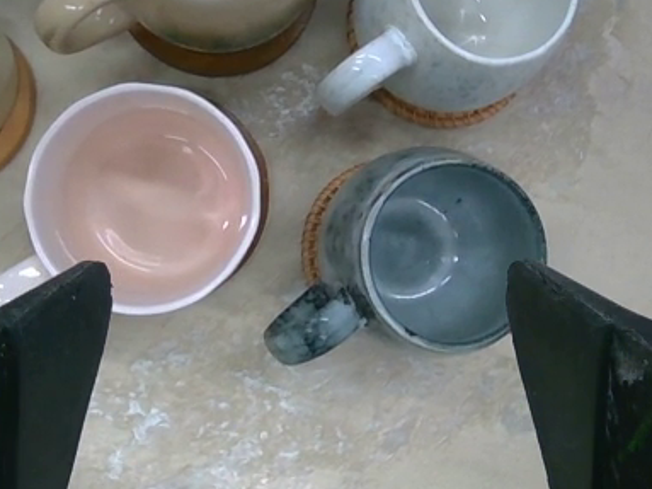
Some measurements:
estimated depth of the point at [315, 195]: 359 millimeters
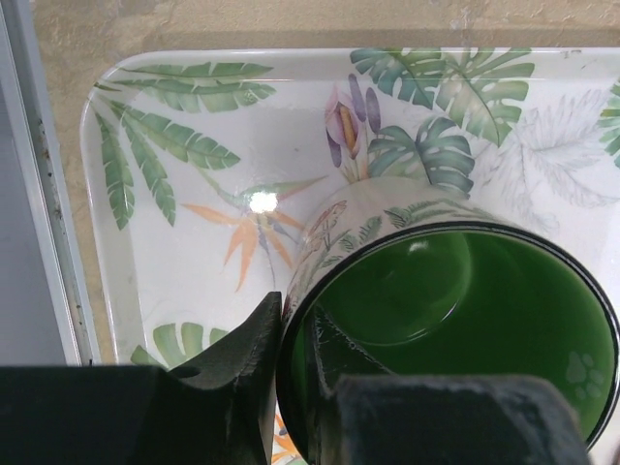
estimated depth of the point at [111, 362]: 240 millimeters
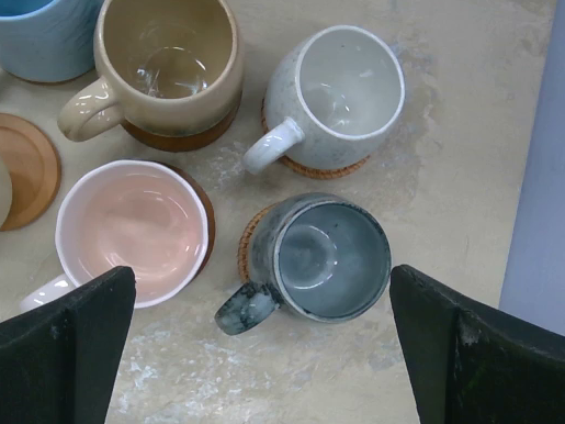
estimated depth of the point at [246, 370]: 355 millimeters
